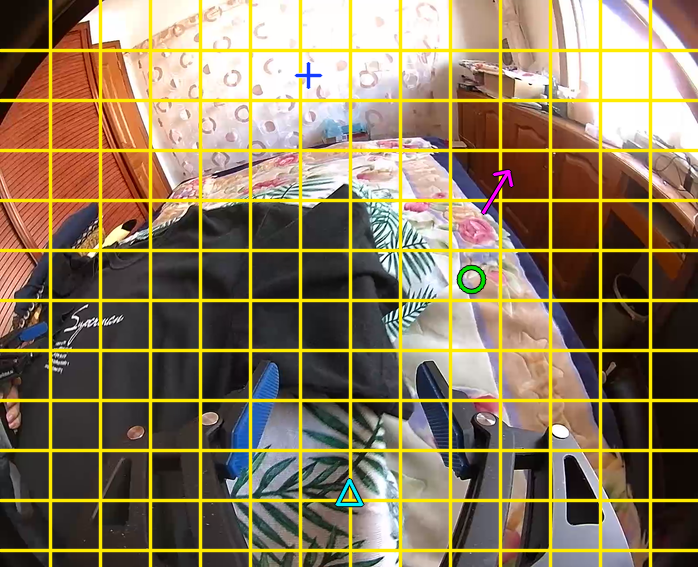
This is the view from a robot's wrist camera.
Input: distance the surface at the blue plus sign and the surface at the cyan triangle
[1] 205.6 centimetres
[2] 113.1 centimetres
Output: 1
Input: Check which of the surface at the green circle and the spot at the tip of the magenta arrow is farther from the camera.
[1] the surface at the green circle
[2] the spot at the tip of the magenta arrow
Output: 2
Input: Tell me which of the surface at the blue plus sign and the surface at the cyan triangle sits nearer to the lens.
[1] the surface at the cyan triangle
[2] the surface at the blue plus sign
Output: 1
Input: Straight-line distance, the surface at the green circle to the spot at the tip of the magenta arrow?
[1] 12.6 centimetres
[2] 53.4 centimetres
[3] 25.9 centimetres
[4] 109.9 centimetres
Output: 4
